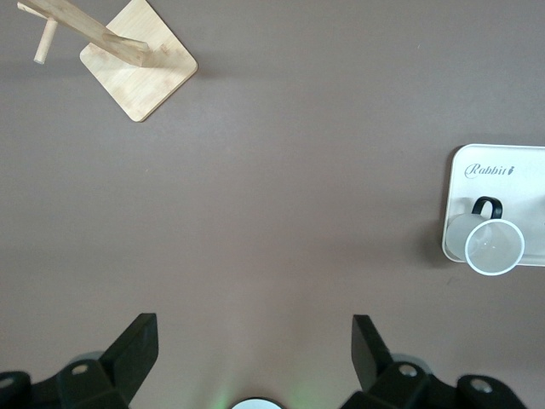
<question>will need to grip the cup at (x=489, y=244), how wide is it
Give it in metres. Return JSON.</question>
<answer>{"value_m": 0.095}</answer>
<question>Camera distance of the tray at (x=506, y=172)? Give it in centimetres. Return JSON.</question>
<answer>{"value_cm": 60.1}</answer>
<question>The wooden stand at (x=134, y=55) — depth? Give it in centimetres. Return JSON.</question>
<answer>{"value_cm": 55.5}</answer>
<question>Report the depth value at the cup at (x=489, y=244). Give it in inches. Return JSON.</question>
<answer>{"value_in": 23.6}</answer>
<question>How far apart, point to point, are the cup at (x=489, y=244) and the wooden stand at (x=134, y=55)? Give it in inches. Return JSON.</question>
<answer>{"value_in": 27.9}</answer>
